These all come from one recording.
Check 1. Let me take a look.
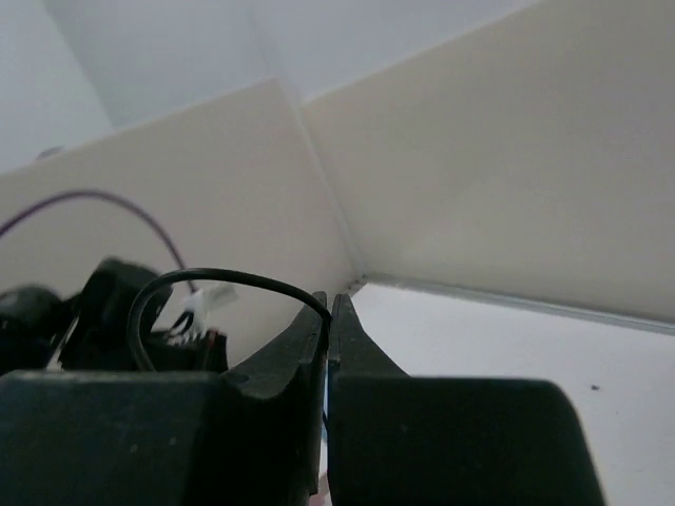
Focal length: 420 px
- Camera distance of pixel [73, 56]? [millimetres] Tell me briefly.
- The depth at pixel [73, 56] is 1314 millimetres.
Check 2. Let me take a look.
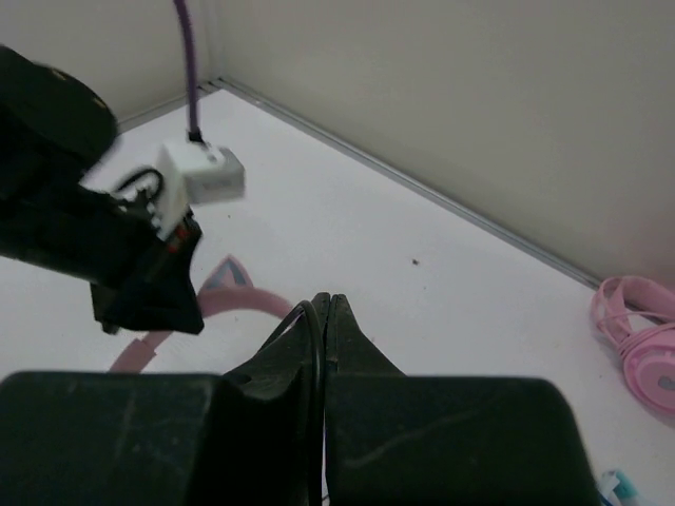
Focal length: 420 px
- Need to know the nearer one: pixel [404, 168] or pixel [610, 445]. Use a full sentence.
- For pixel [404, 168] versus pixel [610, 445], closer to the camera is pixel [610, 445].
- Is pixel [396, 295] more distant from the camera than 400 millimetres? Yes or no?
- Yes
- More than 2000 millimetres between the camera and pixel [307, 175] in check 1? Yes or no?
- No
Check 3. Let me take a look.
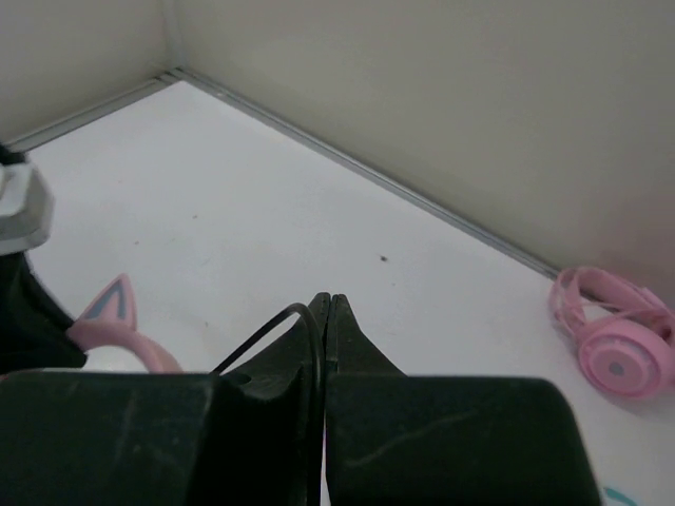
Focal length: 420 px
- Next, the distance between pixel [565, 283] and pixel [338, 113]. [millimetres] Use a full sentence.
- The real-world distance between pixel [565, 283] and pixel [338, 113] is approximately 482 millimetres.
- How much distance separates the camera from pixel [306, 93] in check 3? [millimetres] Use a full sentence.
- The range from the camera to pixel [306, 93] in check 3 is 772 millimetres.
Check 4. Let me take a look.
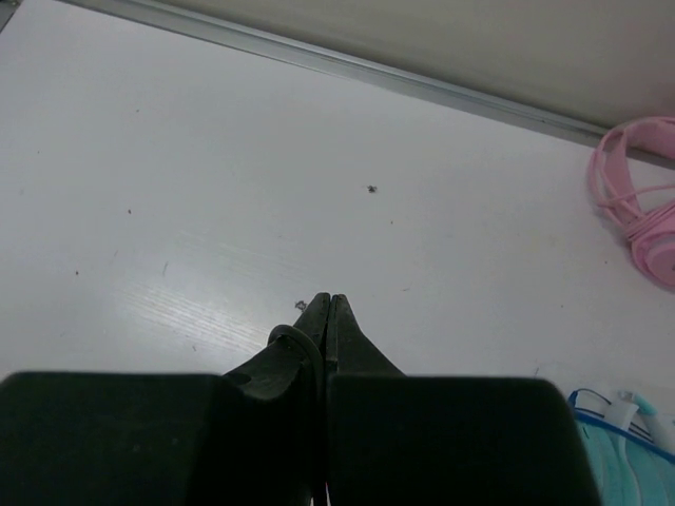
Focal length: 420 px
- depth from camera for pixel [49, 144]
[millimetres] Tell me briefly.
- Looking through the camera, pixel [49, 144] is about 528 millimetres away.
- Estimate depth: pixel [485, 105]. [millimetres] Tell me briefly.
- Pixel [485, 105] is at a depth of 547 millimetres.
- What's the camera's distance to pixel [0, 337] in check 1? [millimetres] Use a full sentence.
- The distance between the lens and pixel [0, 337] in check 1 is 337 millimetres.
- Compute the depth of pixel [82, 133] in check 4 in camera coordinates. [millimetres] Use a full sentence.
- Along the camera's viewing axis, pixel [82, 133] in check 4 is 533 millimetres out.
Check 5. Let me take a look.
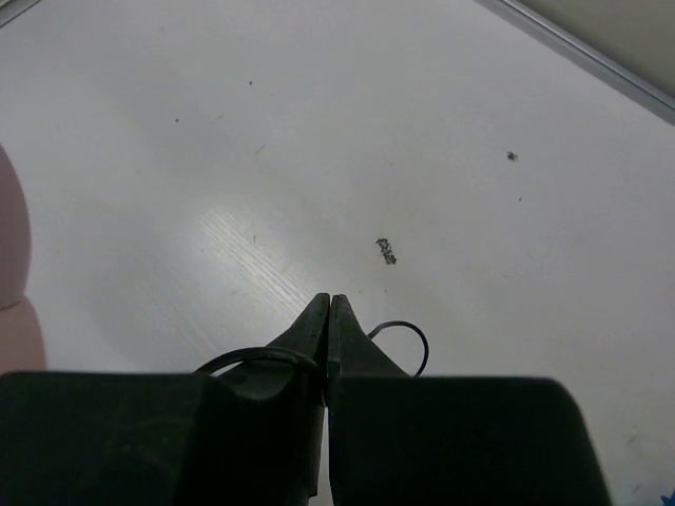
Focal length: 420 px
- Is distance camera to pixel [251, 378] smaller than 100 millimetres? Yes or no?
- Yes
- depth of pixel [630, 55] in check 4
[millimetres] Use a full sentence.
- The estimated depth of pixel [630, 55] in check 4 from the camera is 433 millimetres.
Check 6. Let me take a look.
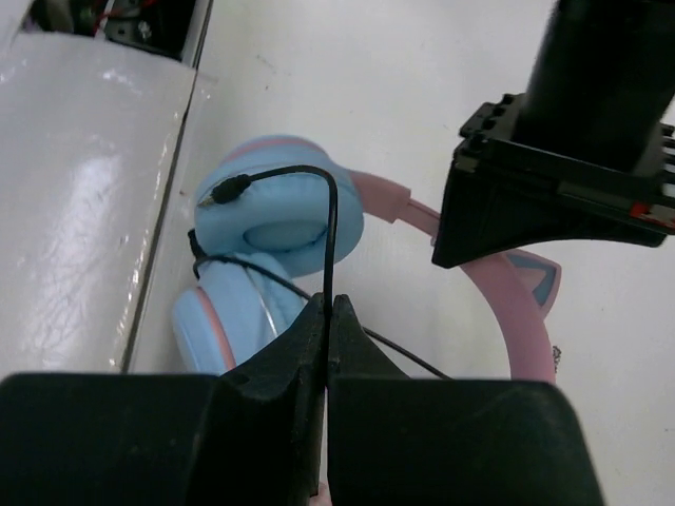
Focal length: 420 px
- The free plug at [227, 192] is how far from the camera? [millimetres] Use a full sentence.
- The free plug at [227, 192] appears at a camera distance of 179 millimetres.
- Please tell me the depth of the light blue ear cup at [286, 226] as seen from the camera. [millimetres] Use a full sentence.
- The camera is separated from the light blue ear cup at [286, 226] by 195 millimetres.
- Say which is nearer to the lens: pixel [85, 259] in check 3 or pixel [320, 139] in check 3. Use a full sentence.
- Comparing how far pixel [85, 259] in check 3 and pixel [320, 139] in check 3 are from the camera, the nearer is pixel [85, 259] in check 3.
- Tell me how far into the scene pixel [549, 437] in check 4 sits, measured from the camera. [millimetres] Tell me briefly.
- Pixel [549, 437] in check 4 sits 30 millimetres from the camera.
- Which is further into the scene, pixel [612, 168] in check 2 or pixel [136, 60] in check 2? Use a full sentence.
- For pixel [612, 168] in check 2 versus pixel [136, 60] in check 2, the deeper object is pixel [136, 60] in check 2.
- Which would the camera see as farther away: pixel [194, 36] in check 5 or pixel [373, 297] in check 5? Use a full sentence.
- Between pixel [373, 297] in check 5 and pixel [194, 36] in check 5, the one that lies farther from the camera is pixel [194, 36] in check 5.
